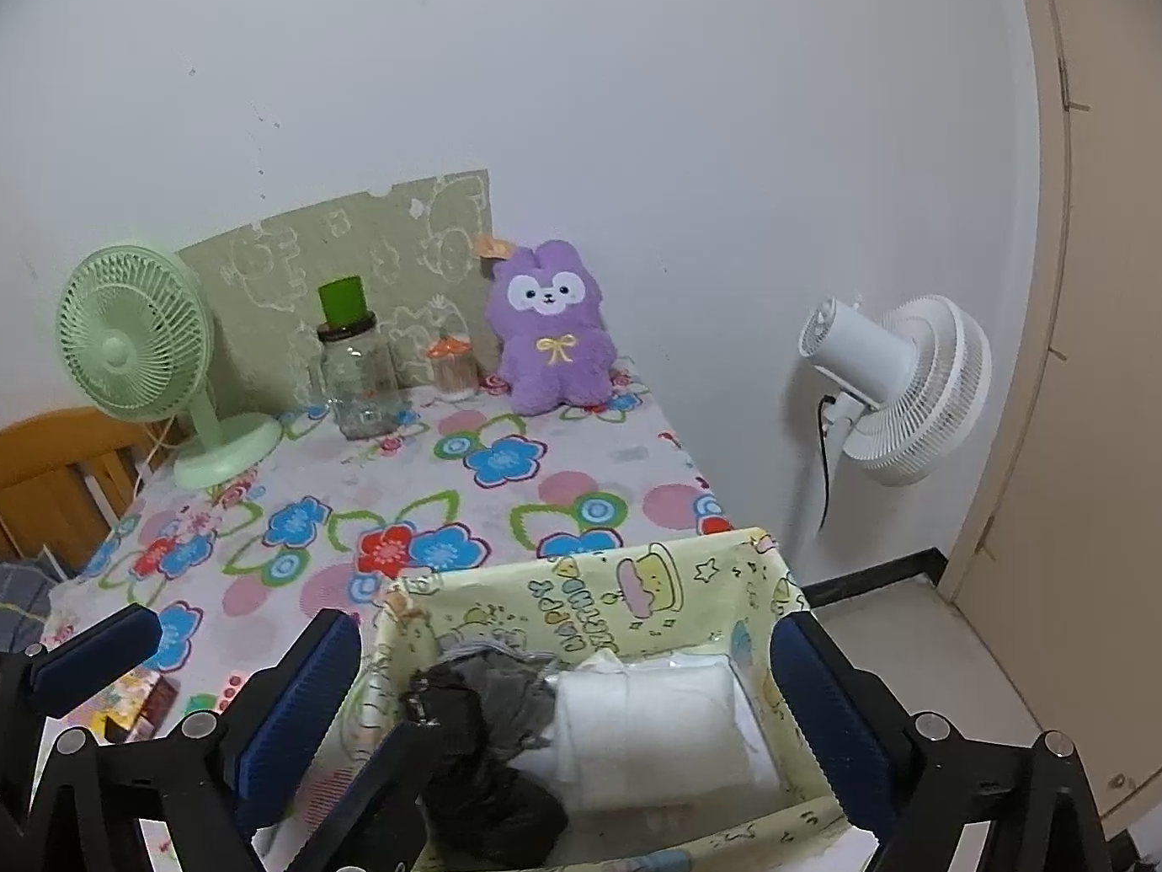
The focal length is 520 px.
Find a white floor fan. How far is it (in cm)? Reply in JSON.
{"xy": [912, 374], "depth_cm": 56.3}
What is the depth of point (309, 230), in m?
0.56
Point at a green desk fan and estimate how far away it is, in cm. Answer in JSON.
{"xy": [135, 324], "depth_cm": 37.7}
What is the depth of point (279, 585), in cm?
38.3
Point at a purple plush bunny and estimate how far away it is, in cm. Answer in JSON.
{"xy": [542, 297], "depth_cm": 57.1}
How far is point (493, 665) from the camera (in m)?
0.24
